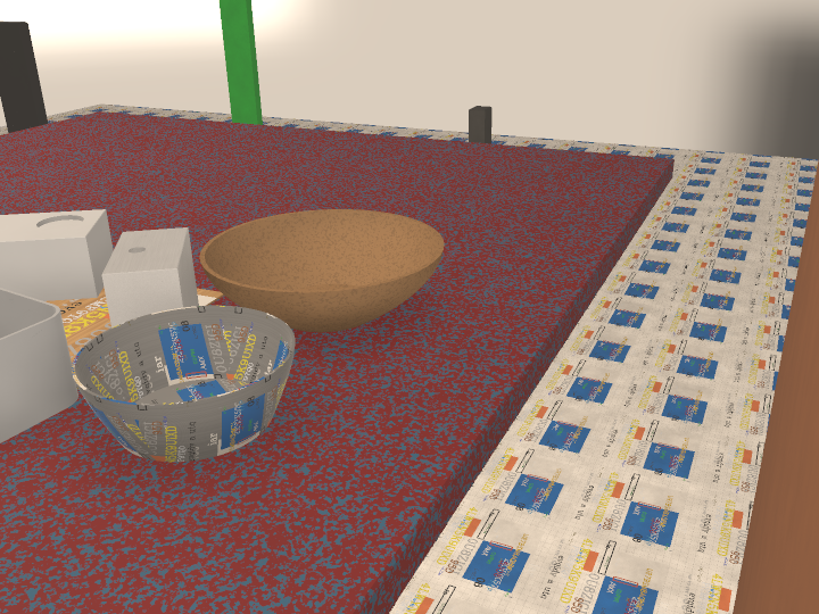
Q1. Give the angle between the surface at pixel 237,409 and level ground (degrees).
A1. 72°.

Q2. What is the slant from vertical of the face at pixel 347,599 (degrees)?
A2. 90°.

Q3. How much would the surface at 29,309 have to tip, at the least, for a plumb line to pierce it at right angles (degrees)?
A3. 90°.

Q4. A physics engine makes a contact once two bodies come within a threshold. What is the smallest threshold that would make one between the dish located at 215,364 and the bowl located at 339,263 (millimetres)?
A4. 17 mm.

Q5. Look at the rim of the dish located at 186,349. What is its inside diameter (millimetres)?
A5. 127 mm.

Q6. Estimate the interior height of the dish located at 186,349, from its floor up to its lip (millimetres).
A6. 47 mm.

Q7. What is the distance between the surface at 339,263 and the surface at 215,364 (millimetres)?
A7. 188 mm.

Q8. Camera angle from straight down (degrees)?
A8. 66°.

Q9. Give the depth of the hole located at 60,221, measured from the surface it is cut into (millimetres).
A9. 4 mm.

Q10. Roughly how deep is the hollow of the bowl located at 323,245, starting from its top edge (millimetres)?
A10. 52 mm.

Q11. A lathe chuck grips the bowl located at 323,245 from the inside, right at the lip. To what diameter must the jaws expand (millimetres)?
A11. 183 mm.

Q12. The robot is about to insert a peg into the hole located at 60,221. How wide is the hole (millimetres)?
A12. 39 mm.

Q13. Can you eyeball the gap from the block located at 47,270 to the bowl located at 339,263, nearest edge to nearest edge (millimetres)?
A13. 106 mm.

